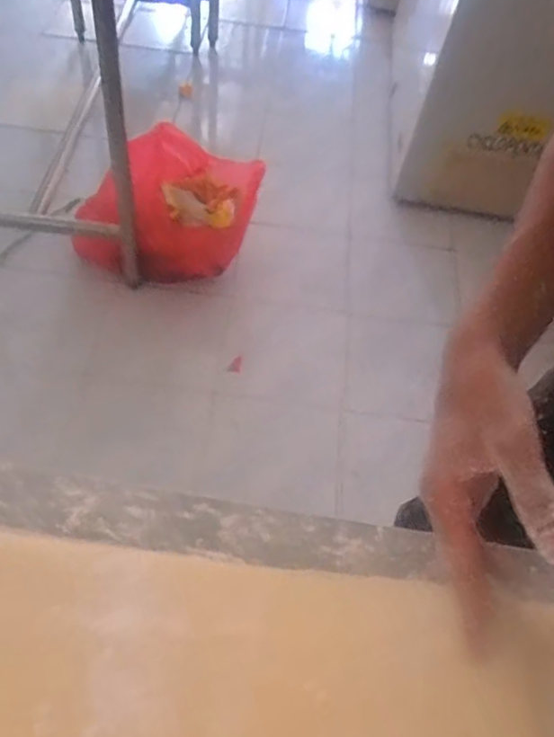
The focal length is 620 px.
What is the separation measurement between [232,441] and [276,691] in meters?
1.026

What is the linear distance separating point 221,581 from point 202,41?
2351mm

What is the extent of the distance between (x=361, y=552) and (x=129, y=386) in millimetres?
1108

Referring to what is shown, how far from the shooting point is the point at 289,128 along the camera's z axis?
1950mm

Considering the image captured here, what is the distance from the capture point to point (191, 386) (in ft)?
4.759

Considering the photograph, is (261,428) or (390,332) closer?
(261,428)

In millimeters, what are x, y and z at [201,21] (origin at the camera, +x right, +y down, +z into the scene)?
(-278, -1273, 2224)

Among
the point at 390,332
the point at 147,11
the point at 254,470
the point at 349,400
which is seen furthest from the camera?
the point at 147,11

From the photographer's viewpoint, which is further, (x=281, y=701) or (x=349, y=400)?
(x=349, y=400)

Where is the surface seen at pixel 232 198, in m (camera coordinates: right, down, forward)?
(-0.110, -0.419, 1.505)

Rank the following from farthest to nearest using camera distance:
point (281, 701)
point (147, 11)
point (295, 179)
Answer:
1. point (147, 11)
2. point (295, 179)
3. point (281, 701)

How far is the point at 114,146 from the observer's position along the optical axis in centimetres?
133.3

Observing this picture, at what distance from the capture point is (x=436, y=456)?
35.4 cm

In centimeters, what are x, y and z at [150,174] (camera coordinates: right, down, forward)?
(-29.0, -44.5, 139.8)

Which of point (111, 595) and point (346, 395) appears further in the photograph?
point (346, 395)

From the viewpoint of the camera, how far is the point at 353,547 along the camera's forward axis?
429 millimetres

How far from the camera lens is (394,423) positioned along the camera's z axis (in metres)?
1.394

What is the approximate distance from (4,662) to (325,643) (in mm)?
181

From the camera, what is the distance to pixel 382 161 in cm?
201.3

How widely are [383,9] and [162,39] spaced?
36.24 inches

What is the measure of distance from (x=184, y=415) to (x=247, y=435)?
154 mm

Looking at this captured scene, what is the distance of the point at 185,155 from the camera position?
1.467m

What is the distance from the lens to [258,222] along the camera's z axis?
5.503ft
